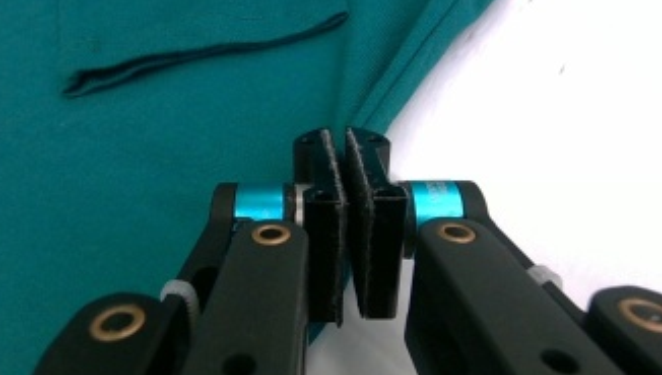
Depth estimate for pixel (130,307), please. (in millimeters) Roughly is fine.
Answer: 59 mm
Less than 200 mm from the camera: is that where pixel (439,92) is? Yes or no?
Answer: Yes
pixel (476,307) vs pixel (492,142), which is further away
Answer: Pixel (492,142)
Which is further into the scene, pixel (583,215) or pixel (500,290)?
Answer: Pixel (583,215)
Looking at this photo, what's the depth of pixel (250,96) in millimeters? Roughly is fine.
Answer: 170 mm
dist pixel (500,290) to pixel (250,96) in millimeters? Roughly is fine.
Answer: 131 mm
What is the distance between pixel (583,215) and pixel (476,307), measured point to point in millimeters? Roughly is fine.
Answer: 68 mm
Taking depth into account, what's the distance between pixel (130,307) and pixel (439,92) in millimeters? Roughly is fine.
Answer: 105 mm
